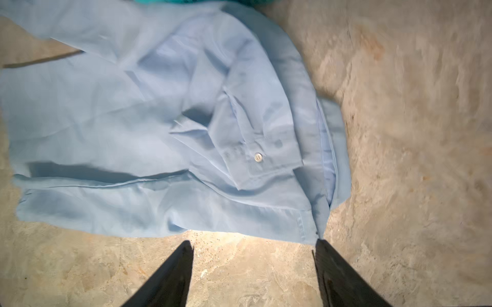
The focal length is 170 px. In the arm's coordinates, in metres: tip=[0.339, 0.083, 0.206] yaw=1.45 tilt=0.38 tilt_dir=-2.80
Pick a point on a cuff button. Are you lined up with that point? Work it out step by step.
Cuff button: pixel (258, 156)
Spot straight below the gripper: (269, 170)
Offset right in the image ~ -0.018 m
Offset up in the image ~ 0.019 m
Image right, in the arm's axes = (cos(yaw), sin(yaw)) = (cos(1.45), sin(1.45)) = (0.121, 0.993)
Image up, in the arm's axes = (-sin(yaw), cos(yaw)) = (-0.993, 0.121)
Move = offset right * image right + offset up * image up = -0.018 * (0.121, 0.993) + 0.019 * (-0.993, 0.121) = (-0.021, -0.016) m
Target = tip + move = (0.339, 0.083) + (-0.021, -0.016) = (0.318, 0.067) m
Distance to move = sqrt((-0.021)**2 + (-0.016)**2) = 0.026 m
Lined up (within 0.02 m)? 0.026 >= 0.02, so no
